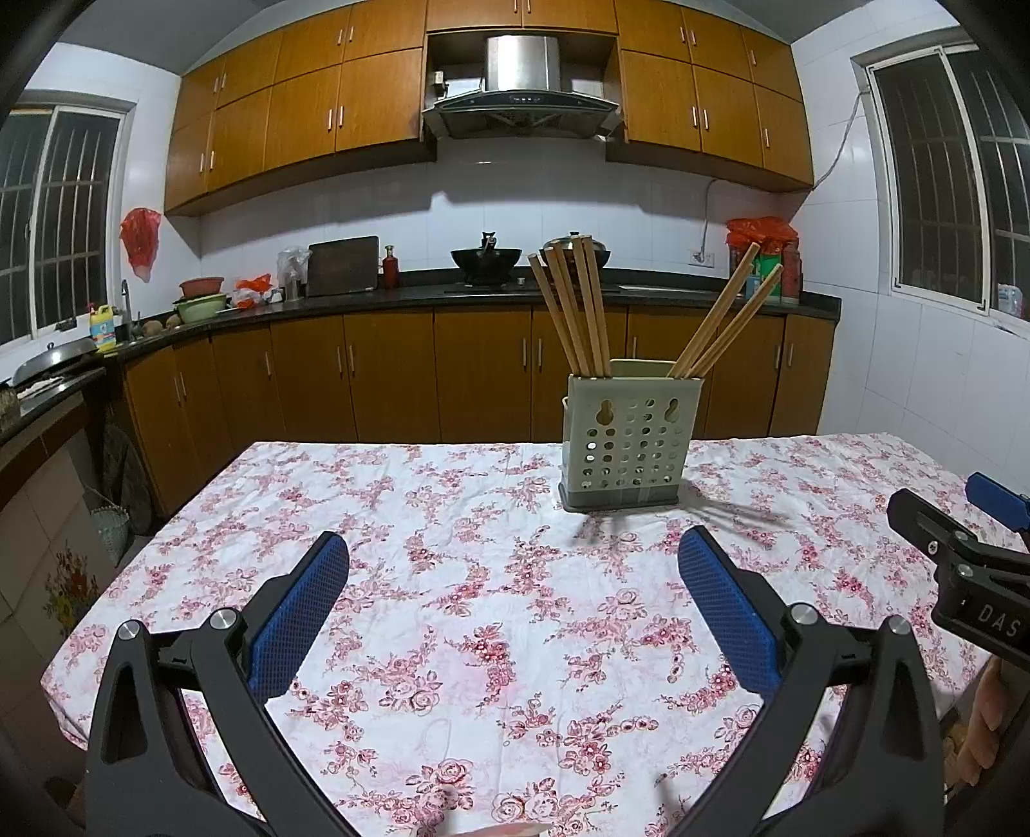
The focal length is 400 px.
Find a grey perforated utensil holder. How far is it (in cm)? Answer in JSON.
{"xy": [627, 431], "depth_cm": 37.3}
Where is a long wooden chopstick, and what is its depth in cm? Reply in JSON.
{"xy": [555, 259], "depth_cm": 27.4}
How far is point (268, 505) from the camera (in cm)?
39.0
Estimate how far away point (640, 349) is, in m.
1.548
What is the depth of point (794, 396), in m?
1.621
